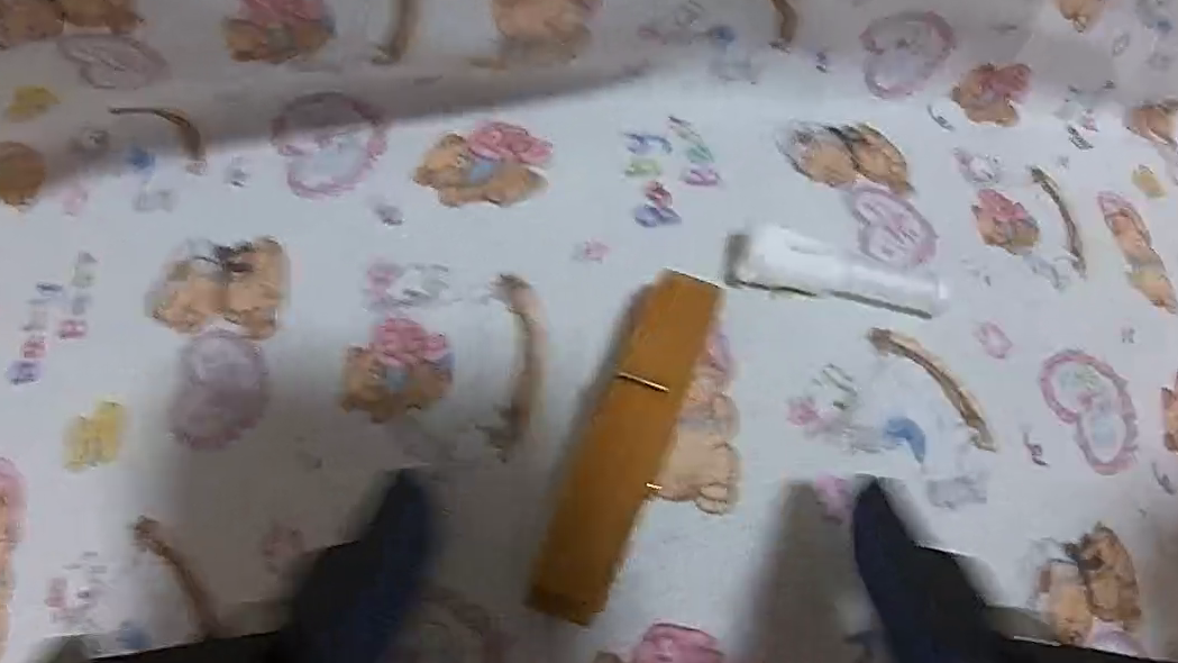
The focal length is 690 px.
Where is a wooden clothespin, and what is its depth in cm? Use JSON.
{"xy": [621, 452], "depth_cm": 11.7}
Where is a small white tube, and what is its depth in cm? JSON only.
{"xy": [777, 259], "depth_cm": 15.5}
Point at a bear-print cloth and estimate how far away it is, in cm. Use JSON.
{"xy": [321, 248], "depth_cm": 15.1}
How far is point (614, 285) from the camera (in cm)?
15.5
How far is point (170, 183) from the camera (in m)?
0.16
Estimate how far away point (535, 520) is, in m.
0.12
